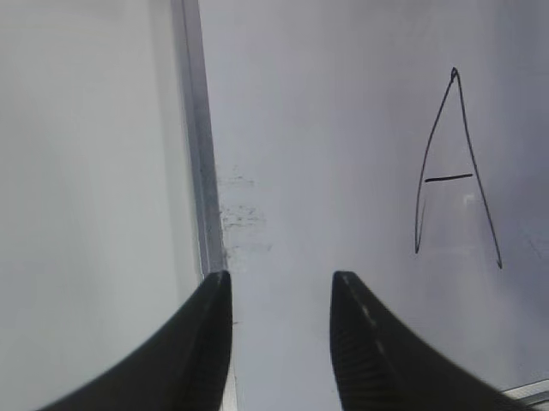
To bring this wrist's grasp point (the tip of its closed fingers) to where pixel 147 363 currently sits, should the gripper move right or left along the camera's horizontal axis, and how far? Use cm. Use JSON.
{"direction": "left", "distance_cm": 2.5}

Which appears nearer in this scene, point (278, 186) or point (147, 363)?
point (147, 363)

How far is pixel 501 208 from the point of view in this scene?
0.374m

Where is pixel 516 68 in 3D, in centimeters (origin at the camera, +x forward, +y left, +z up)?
(37.8, -21.5, 11.0)

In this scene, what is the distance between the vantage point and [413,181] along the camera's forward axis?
1.146 feet

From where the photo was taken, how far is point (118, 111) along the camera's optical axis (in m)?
0.290

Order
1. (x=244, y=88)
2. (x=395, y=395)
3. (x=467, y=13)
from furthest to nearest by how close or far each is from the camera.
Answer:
(x=467, y=13) > (x=244, y=88) > (x=395, y=395)

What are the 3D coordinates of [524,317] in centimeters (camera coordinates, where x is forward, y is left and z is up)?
(38.0, -22.3, -11.3)

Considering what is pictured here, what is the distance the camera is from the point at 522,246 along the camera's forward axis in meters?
0.380

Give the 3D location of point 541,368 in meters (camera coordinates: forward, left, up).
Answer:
(0.385, -0.242, -0.161)

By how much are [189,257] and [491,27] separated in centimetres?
32.1

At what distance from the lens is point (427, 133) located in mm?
353

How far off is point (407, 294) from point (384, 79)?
0.176 meters

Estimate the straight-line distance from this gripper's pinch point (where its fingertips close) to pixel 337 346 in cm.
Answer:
1.8

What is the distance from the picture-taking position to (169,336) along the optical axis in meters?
0.083

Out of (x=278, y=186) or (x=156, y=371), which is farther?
(x=278, y=186)

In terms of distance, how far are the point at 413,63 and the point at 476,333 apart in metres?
0.236

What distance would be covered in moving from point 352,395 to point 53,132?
0.851 feet

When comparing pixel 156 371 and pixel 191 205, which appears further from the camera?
pixel 191 205

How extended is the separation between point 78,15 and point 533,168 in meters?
0.389

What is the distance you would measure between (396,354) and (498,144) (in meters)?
0.351

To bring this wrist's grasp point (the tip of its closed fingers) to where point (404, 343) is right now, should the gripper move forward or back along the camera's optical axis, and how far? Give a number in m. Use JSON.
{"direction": "back", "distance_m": 0.039}

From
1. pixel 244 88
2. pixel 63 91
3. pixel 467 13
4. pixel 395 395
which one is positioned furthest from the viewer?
pixel 467 13

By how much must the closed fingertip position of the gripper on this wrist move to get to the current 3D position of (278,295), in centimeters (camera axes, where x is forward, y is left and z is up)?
(19.7, 0.0, -4.4)

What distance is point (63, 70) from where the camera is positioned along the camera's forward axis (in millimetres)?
281

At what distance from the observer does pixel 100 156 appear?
0.287 meters

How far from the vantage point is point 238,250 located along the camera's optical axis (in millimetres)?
309
